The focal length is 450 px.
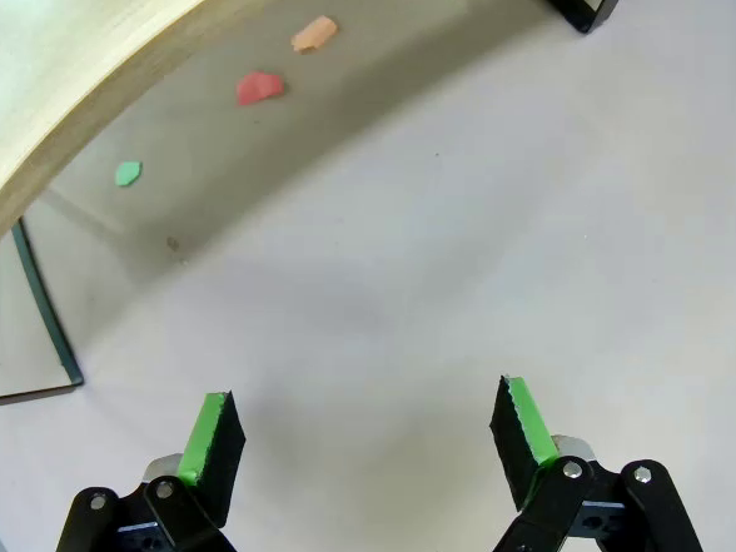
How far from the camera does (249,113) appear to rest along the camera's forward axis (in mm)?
250

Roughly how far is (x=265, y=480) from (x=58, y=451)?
0.159 meters

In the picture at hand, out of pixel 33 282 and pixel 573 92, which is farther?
pixel 33 282

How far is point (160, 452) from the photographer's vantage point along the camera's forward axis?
0.785 ft

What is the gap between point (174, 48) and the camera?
95 millimetres

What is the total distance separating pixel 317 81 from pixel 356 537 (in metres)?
0.260

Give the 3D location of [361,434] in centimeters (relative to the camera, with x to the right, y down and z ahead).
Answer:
(-0.4, 8.3, 22.9)

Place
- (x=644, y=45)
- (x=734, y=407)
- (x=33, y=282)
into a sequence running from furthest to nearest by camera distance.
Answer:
1. (x=33, y=282)
2. (x=644, y=45)
3. (x=734, y=407)

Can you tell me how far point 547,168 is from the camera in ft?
0.754

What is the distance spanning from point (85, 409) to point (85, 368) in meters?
0.028

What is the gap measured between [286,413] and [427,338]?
0.280 feet

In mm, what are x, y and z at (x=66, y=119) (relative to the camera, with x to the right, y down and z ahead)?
(-73, -39, 90)

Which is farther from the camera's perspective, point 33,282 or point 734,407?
point 33,282

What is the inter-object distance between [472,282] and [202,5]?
18.2 cm

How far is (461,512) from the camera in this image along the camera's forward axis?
22.0 cm

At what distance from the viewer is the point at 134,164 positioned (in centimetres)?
25.6

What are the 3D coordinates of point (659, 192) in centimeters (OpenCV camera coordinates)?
(16.7, -4.9, 22.2)

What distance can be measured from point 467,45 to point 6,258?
0.352 metres

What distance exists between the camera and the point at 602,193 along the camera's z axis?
225 mm

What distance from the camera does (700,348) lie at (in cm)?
21.2

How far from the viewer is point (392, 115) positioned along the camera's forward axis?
0.241 meters

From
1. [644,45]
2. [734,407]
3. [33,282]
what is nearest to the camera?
[734,407]

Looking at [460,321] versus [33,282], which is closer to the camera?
[460,321]
